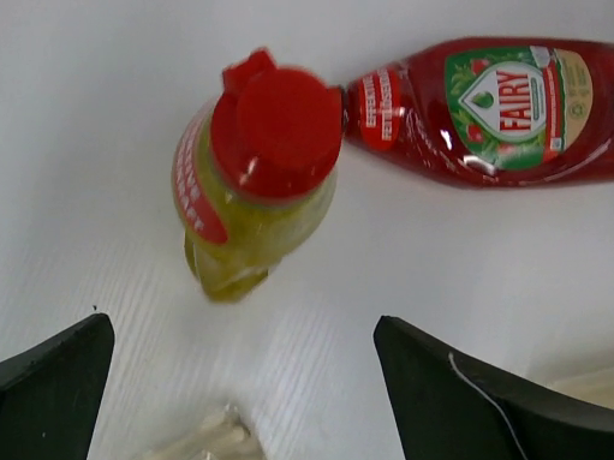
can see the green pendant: nope
